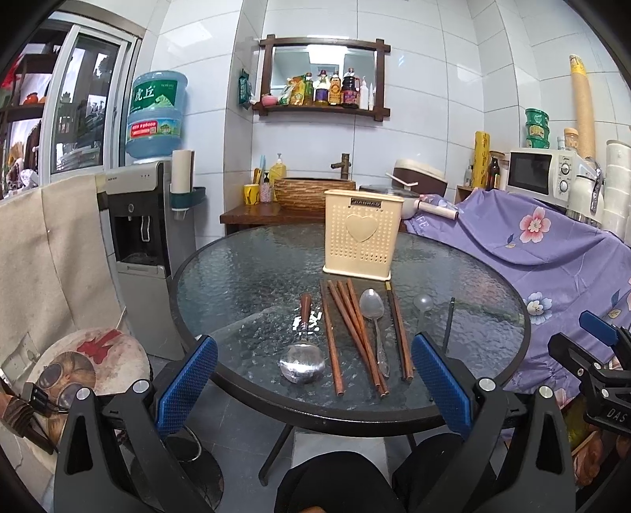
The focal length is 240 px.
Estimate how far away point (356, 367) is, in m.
0.250
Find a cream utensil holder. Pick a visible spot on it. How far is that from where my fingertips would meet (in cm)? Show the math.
Where the fingertips would meet: at (314, 328), depth ≈ 13.1 cm
Cream utensil holder: at (363, 233), depth ≈ 42.6 cm
Ahead = object depth − fingertip depth = 42.6 − 13.1 = 29.5 cm
Right of the fingertips ≈ 8.7 cm
Down from the fingertips ≈ -9.2 cm
Distance = √(ahead² + right² + down²) = √(29.5² + 8.7² + (-9.2)²) = 32.1 cm
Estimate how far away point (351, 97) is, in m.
1.047
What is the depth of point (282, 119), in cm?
121.3
